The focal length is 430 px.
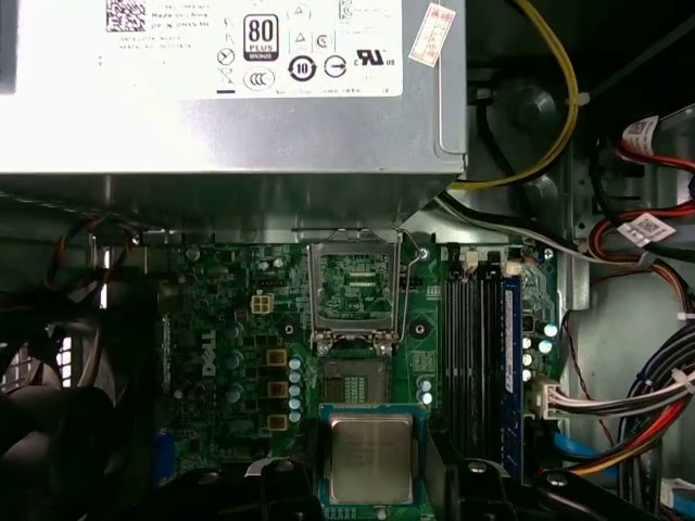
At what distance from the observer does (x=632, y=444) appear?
0.196 m

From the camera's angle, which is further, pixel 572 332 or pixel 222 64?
pixel 572 332

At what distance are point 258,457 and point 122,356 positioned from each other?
0.105 metres

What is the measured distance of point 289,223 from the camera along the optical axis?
0.730 feet

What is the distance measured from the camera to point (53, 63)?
0.107 meters

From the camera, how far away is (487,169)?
259 mm

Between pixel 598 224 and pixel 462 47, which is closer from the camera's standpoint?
pixel 462 47

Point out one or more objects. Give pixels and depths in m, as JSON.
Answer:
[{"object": "cpu", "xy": [371, 459], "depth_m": 0.150}, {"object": "green board", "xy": [218, 327], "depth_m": 0.248}, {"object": "socket", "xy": [357, 384], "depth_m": 0.245}, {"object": "power box", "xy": [218, 109], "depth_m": 0.107}]

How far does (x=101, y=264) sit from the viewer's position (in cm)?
21.0

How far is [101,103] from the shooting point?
10.7 centimetres

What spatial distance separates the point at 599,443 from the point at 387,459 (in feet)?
0.606

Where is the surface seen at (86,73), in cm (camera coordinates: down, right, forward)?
(-4.9, -6.5, 10.7)

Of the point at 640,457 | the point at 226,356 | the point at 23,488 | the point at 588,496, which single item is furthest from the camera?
the point at 226,356

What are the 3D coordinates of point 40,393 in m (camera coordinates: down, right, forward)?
(0.043, -0.102, 0.142)

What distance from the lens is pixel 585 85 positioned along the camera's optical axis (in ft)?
0.807

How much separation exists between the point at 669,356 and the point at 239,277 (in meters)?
0.222

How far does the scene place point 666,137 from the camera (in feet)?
0.632

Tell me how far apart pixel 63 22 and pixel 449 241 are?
8.08 inches
